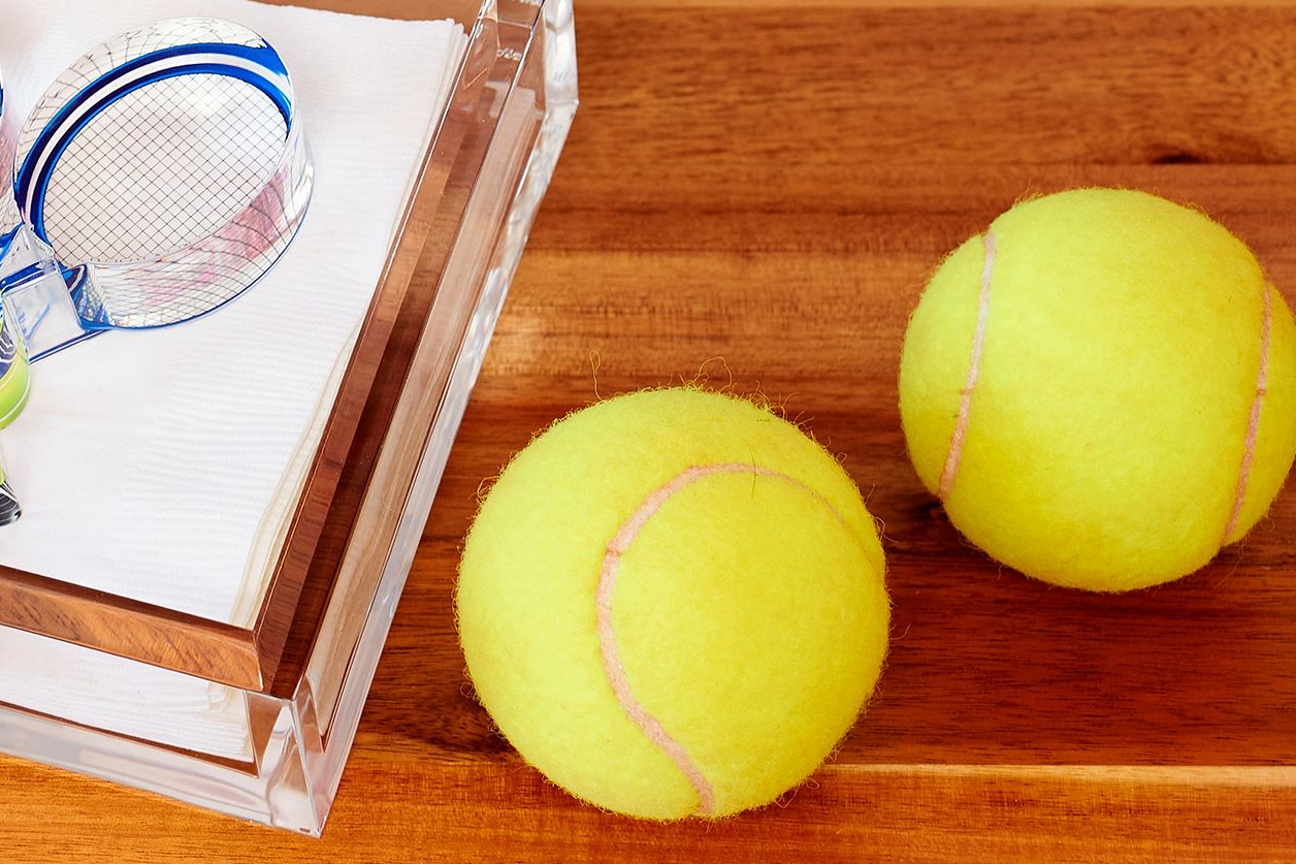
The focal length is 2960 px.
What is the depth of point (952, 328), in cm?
46.9
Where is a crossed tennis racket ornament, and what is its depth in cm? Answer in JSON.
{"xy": [20, 206], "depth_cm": 48.9}
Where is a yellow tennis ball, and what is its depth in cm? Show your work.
Pixel: (672, 603)
Edge pixels: (486, 500), (862, 706)
Apparent size = sqrt((862 - 486)^2 + (706 - 500)^2) = 429 px
True size ≈ 6.4 cm
Depth = focal length * true size / apparent size = 2960 * 6.4 / 429 = 44.2 cm
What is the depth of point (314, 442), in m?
0.47
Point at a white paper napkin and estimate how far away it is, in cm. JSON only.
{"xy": [94, 413], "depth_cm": 47.7}
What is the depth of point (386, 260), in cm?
48.6
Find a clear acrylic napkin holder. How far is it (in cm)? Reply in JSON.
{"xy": [366, 407], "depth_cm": 47.6}
